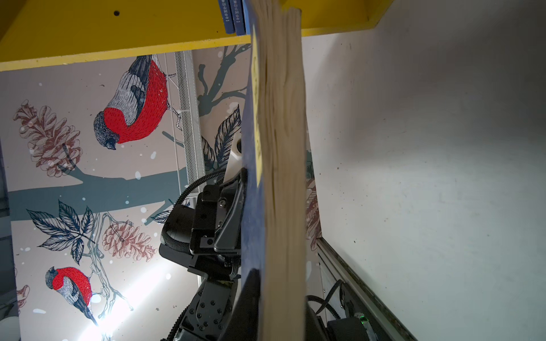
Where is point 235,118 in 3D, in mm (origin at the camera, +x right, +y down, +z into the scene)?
(-118, -148, 620)

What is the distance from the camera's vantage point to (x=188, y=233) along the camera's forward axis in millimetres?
262

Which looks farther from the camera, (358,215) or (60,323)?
(60,323)

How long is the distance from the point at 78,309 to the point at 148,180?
42.3 cm

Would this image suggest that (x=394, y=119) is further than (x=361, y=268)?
No

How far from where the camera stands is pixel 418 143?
0.17m

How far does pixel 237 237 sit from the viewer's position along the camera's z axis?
0.591 feet

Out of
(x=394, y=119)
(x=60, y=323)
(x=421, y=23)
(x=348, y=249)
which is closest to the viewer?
(x=421, y=23)

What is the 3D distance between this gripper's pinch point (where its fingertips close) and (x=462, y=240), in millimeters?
155

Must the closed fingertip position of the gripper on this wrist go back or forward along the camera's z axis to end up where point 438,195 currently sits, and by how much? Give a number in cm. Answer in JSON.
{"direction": "forward", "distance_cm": 6.7}

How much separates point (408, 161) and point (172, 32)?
0.27 metres

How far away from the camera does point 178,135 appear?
612 mm

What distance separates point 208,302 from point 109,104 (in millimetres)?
658

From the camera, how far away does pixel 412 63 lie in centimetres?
17.1

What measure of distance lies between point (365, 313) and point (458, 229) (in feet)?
0.76

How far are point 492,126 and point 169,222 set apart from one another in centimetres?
32.9

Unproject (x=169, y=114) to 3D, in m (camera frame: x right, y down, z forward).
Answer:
(-0.327, -0.158, 0.613)

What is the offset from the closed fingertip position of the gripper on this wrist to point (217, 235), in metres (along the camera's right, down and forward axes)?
(-0.051, 0.010, 0.090)

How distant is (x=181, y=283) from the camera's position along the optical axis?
60.4 cm

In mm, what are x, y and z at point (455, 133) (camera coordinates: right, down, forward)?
(135, -23, 141)

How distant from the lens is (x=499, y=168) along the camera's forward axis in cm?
11.7

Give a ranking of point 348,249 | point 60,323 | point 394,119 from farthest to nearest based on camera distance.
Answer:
point 60,323 → point 348,249 → point 394,119

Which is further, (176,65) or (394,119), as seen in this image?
(176,65)

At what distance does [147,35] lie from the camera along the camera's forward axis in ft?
0.63

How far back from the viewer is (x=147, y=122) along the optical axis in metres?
0.61

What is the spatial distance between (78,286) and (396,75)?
93.1 centimetres

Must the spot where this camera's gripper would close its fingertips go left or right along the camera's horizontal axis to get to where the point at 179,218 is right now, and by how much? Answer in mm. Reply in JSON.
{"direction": "left", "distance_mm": 129}
